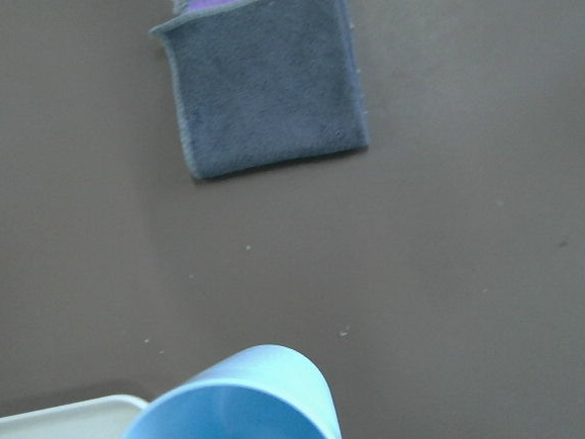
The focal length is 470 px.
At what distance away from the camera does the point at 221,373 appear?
198 mm

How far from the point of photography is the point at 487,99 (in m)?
0.299

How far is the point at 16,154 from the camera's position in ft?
1.163

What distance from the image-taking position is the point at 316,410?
17.7cm

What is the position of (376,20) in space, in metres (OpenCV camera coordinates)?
(0.057, -0.135, 0.318)

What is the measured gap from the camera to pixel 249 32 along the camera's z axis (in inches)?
12.69

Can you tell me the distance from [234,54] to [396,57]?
0.359 ft

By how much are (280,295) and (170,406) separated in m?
0.128

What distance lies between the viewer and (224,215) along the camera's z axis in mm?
321

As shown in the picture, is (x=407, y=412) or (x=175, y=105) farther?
(x=175, y=105)

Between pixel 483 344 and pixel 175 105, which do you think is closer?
pixel 483 344

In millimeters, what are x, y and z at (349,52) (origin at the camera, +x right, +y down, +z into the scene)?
(37, -110, 308)

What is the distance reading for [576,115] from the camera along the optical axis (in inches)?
11.35

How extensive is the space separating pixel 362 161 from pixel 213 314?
0.468 feet

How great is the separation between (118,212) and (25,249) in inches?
3.02

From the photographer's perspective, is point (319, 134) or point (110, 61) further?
point (110, 61)

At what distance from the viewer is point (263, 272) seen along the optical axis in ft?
1.024

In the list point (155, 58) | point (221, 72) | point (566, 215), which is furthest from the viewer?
point (155, 58)

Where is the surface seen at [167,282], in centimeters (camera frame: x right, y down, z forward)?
(-8.6, 4.4, 32.3)

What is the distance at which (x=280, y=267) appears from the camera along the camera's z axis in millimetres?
310

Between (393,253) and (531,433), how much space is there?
0.134 meters

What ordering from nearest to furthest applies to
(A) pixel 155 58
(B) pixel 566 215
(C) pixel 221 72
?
(B) pixel 566 215 → (C) pixel 221 72 → (A) pixel 155 58

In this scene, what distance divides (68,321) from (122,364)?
51 mm
